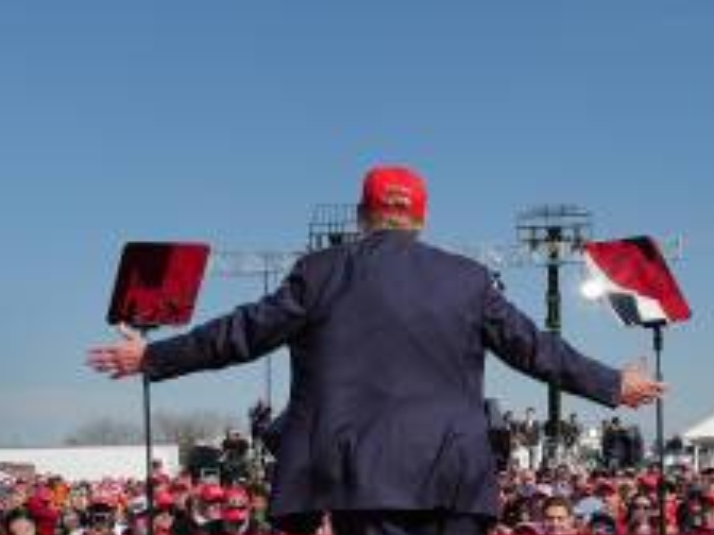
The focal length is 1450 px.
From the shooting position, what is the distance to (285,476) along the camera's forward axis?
4.59m

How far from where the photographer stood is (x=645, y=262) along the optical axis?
594cm

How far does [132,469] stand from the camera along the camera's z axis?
65.7 m

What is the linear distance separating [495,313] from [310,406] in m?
0.67

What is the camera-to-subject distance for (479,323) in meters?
4.68

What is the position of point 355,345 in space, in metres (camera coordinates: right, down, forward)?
(0.00, 0.25, 4.57)

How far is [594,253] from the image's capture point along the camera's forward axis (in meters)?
6.06

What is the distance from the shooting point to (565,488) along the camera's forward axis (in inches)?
839

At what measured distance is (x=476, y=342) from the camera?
467 cm

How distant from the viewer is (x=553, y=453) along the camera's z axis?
40.6 meters

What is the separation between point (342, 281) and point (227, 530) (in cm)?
892

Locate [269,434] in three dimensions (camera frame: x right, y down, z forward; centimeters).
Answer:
(-30, 57, 490)

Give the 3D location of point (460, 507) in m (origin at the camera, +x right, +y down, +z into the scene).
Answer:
(0.32, 0.75, 4.44)

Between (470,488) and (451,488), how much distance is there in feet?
0.23

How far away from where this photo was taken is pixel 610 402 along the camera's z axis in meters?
4.97
